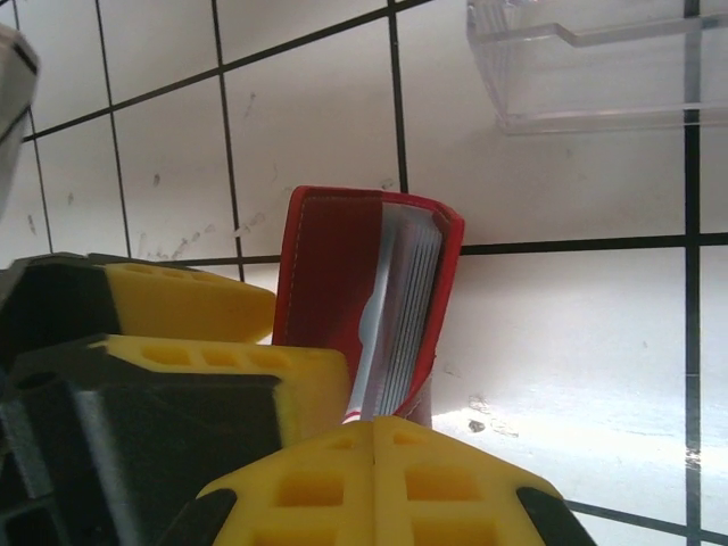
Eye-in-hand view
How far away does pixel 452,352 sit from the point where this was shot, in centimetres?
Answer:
I'd say 18.8 centimetres.
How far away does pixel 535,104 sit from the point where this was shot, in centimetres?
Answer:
I'd say 16.0 centimetres.
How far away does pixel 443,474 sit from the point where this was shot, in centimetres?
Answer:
I'd say 7.0 centimetres.
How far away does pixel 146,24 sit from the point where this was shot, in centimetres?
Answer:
I'd say 25.8 centimetres.
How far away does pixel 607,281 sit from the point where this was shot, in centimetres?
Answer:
I'd say 15.6 centimetres.
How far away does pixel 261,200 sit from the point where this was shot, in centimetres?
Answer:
I'd say 23.1 centimetres.
